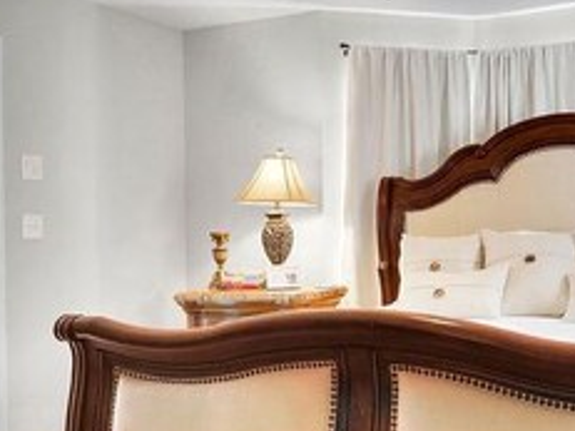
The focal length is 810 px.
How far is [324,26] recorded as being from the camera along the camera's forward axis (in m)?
5.03

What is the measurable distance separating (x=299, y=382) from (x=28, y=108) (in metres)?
2.78

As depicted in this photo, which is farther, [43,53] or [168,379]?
[43,53]

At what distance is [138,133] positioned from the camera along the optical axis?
5.22 m

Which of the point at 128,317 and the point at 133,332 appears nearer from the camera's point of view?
the point at 133,332

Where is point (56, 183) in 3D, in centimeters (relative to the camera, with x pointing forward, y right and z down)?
(468, -121, -17)

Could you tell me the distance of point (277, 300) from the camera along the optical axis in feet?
14.3

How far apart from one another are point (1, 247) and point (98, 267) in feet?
2.25

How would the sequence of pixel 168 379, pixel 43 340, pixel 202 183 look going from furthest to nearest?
pixel 202 183
pixel 43 340
pixel 168 379

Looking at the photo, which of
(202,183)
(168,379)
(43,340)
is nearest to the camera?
(168,379)

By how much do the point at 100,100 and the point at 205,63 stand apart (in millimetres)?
796

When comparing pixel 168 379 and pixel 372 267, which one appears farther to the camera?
pixel 372 267

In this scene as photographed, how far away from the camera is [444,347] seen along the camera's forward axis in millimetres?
2072

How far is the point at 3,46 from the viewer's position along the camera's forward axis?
174 inches

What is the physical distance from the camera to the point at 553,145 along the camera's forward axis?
4.36m

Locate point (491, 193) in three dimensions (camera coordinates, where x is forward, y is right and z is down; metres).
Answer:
(4.50, 1.17, -0.13)

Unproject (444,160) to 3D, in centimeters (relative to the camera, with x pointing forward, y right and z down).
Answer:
(482, 96, -33)

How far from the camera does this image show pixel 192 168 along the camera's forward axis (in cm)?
551

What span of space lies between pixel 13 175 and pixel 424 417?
298 centimetres

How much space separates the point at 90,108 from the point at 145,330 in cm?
254

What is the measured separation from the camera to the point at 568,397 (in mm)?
1905

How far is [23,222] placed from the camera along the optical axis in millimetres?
4493

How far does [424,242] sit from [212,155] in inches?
65.8
